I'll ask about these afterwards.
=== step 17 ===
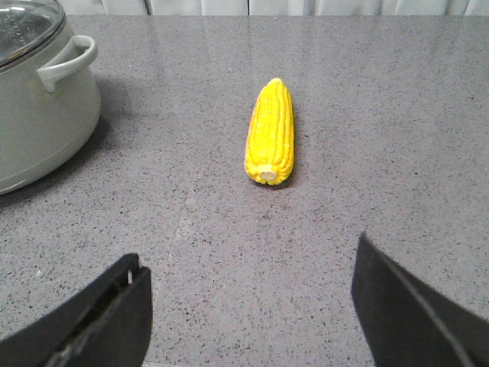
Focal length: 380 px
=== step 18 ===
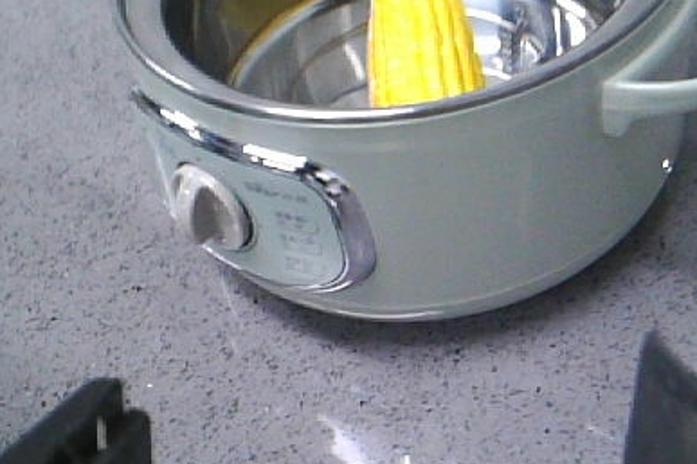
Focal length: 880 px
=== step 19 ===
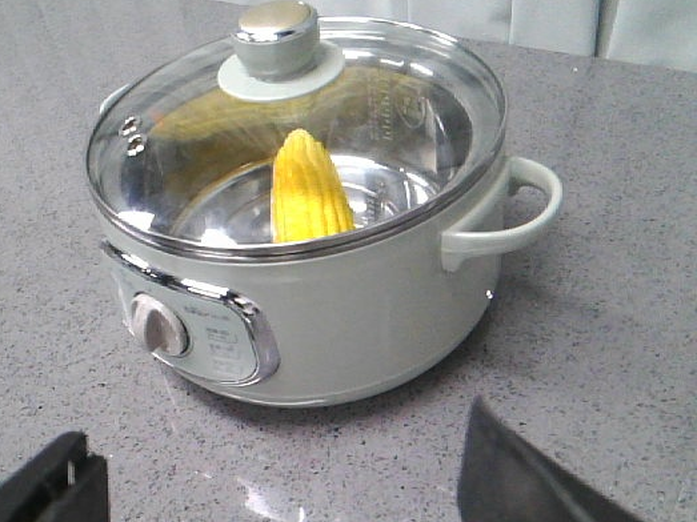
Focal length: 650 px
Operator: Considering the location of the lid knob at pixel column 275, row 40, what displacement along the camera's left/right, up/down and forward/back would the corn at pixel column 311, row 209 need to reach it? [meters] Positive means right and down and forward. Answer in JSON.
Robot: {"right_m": -0.022, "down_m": -0.076, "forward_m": -0.060}
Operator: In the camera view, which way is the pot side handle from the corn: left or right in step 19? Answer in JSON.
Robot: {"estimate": "right"}
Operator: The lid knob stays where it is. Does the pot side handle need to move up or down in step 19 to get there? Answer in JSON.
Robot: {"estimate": "up"}
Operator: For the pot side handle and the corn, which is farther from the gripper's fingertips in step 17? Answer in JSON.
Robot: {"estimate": "pot side handle"}
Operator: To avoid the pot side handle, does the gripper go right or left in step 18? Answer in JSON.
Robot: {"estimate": "left"}
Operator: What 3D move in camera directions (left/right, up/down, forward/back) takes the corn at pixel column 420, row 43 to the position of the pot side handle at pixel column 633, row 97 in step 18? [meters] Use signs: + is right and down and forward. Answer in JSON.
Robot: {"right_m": 0.067, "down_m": 0.032, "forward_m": -0.078}
